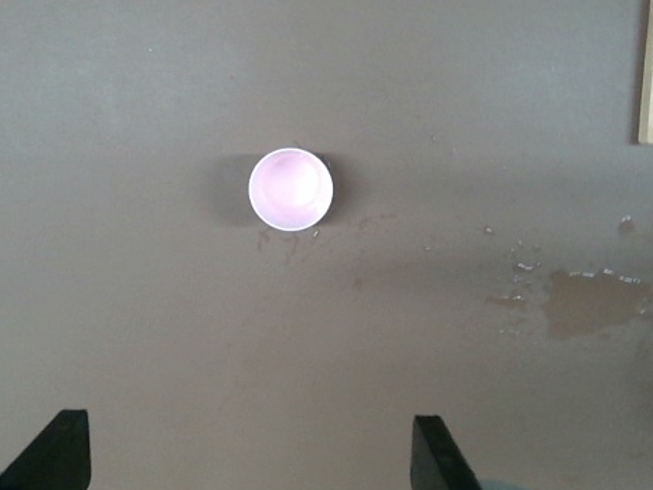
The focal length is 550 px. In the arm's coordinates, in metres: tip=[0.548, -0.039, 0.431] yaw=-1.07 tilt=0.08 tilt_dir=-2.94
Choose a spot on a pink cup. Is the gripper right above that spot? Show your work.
Pink cup: pixel (289, 189)
Going straight down, the gripper lands at: (286, 230)
Gap right in the picture ≈ 0.005 m
Gap up in the picture ≈ 0.046 m
Picture right, in the arm's axes = (cos(yaw), sin(yaw)) = (cos(-1.07), sin(-1.07)) = (0.480, -0.877)
Picture up, in the arm's axes = (-sin(yaw), cos(yaw)) = (0.877, 0.480)
Move = gap right * picture right + gap up * picture up = 0.005 * (0.480, -0.877) + 0.046 * (0.877, 0.480) = (0.043, 0.018) m
Goal = tip + move = (0.548, -0.039) + (0.043, 0.018) = (0.591, -0.021) m
Length of the move = sqrt(0.043^2 + 0.018^2) = 0.047 m
Lined up (within 0.02 m)? 0.047 >= 0.02, so no
